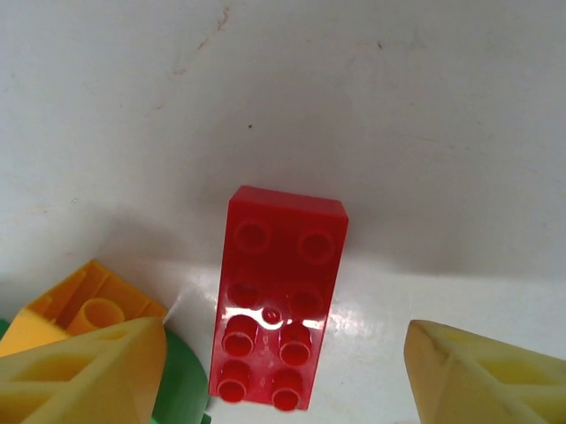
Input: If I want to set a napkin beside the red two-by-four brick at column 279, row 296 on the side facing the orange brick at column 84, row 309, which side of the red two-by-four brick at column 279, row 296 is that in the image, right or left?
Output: Left.
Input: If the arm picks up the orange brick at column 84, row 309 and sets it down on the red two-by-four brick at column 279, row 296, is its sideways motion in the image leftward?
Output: No.
